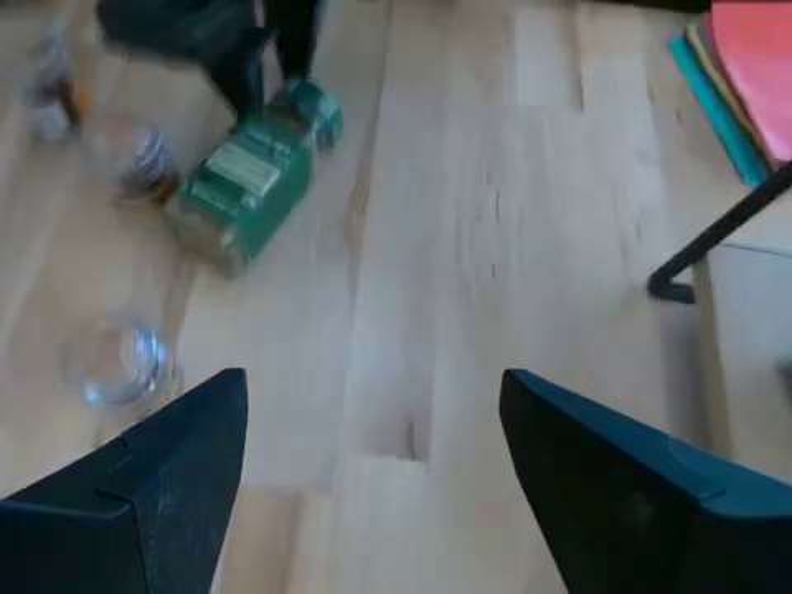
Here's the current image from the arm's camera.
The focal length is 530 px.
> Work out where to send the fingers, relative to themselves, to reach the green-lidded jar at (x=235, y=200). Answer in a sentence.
The move is 5.5 cm to the left, 1.0 cm up and 16.6 cm forward.
